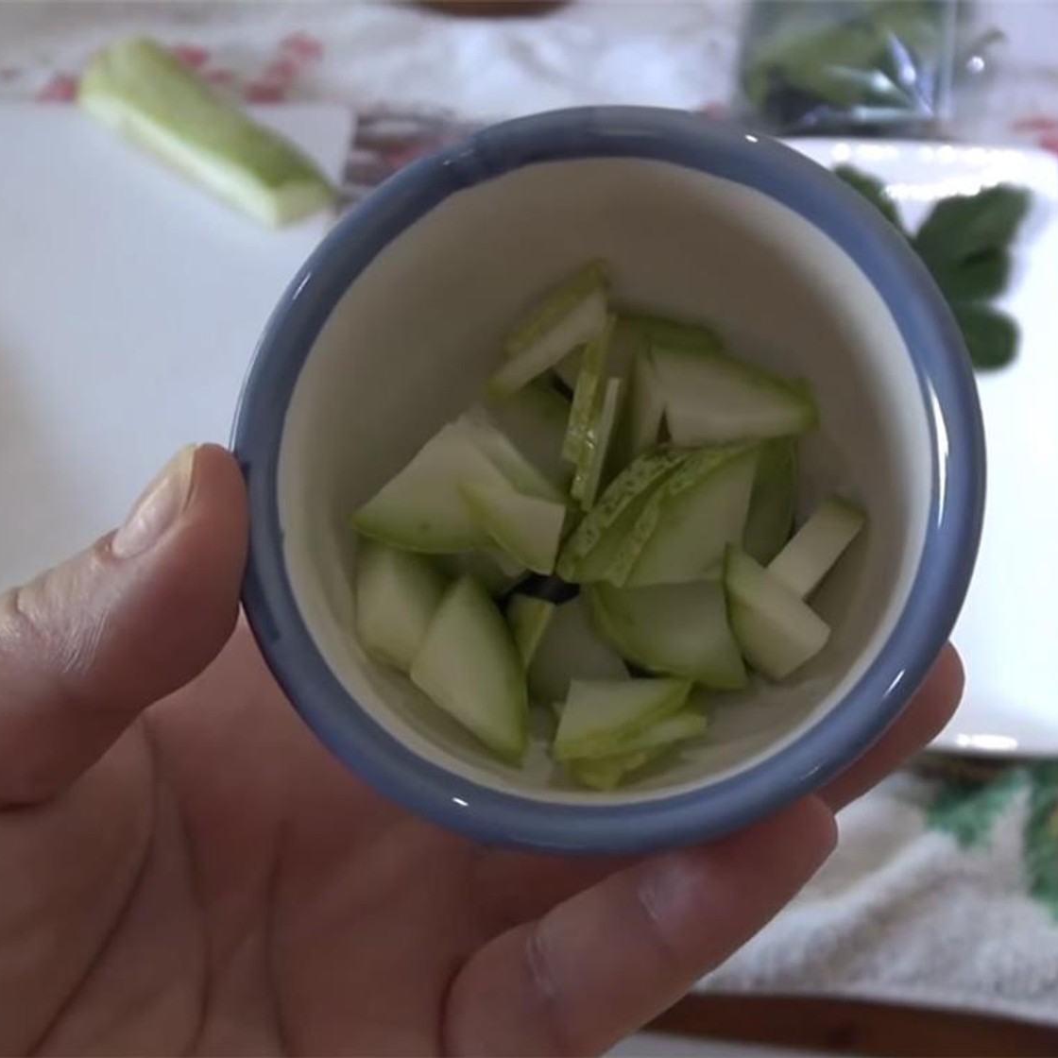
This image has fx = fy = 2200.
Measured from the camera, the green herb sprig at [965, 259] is 0.45 m away.
